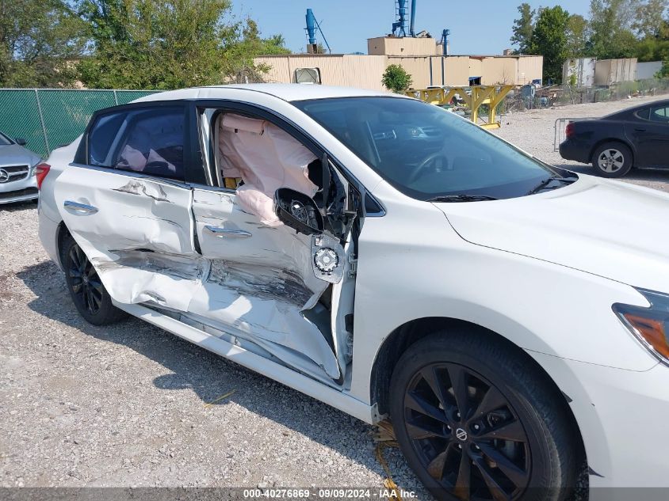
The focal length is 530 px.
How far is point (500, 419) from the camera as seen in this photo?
204cm

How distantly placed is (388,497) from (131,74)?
2045 centimetres

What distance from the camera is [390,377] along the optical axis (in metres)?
2.41

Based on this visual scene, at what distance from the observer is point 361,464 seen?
2594mm

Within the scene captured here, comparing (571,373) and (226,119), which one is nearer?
(571,373)

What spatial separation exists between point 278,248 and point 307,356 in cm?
62

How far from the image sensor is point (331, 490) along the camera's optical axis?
2.44 metres

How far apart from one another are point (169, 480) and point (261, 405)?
696 mm

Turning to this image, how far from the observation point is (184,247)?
3296mm

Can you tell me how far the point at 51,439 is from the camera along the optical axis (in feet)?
9.54

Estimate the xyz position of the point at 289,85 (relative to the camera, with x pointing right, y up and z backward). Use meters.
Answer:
(-0.29, 1.08, -3.42)

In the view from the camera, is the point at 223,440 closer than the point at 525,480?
No

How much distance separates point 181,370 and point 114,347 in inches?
28.8

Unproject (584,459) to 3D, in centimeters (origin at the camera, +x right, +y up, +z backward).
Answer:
(94, -79, -198)

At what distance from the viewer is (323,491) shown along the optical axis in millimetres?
2438

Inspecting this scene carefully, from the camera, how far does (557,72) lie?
59.6m

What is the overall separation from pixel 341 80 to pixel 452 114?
36.8 metres

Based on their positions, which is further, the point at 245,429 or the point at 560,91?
the point at 560,91

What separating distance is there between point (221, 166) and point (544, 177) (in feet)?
6.21

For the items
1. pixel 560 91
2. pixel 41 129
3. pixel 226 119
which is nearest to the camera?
pixel 226 119

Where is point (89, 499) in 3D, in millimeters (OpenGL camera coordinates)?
(-1142, -1162, -2456)

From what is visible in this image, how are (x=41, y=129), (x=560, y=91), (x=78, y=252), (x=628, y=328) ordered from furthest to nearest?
(x=560, y=91) > (x=41, y=129) > (x=78, y=252) > (x=628, y=328)

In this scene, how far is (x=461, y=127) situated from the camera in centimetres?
329
